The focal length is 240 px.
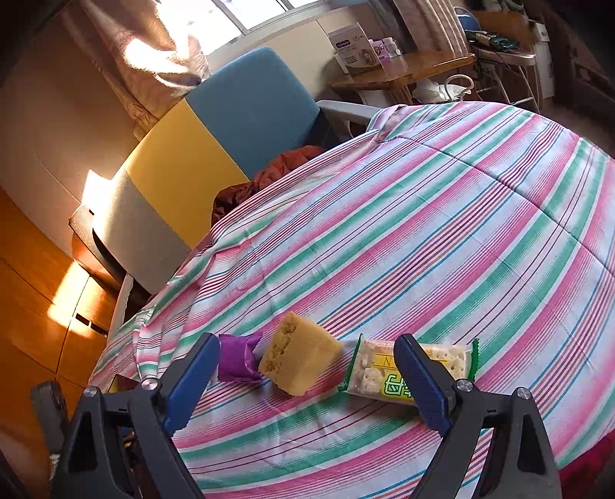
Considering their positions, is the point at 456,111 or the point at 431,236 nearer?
the point at 431,236

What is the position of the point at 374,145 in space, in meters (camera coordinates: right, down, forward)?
(0.139, -0.252, 0.422)

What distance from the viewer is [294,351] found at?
0.195 metres

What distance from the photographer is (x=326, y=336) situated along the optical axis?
0.621ft

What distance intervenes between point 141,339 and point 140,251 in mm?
650

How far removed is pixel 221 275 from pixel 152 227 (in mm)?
689

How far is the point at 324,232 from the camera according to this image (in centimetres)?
30.6

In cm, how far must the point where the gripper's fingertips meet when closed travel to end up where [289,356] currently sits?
7.9

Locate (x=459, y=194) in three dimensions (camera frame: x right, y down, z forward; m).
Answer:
(0.180, -0.088, 0.226)

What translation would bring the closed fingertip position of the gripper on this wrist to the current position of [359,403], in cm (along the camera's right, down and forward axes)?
(4.3, 7.4, 4.0)

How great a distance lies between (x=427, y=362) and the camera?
0.083m

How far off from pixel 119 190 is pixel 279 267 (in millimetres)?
898

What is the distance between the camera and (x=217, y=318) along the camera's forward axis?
0.322 m

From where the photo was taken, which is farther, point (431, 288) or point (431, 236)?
point (431, 236)

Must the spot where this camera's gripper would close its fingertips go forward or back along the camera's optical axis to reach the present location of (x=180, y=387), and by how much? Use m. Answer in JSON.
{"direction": "back", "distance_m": 0.058}

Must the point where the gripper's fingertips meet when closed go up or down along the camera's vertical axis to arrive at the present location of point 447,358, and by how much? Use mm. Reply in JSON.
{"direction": "down", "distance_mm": 28}

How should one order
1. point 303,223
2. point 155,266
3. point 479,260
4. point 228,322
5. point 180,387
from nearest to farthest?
point 180,387 → point 479,260 → point 228,322 → point 303,223 → point 155,266

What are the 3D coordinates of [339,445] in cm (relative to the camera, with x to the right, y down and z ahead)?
(2.8, 14.5, 15.3)

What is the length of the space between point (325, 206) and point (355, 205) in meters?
0.047

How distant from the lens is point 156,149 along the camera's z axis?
26.40 inches

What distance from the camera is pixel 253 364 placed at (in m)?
0.230

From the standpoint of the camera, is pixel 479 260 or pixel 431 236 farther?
pixel 431 236

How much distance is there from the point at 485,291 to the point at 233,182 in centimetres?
82.5

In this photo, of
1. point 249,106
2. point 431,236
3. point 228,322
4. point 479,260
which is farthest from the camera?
point 249,106

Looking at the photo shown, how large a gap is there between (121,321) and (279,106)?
102.2cm

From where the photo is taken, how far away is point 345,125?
2.451 ft

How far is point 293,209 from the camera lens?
37.2 centimetres
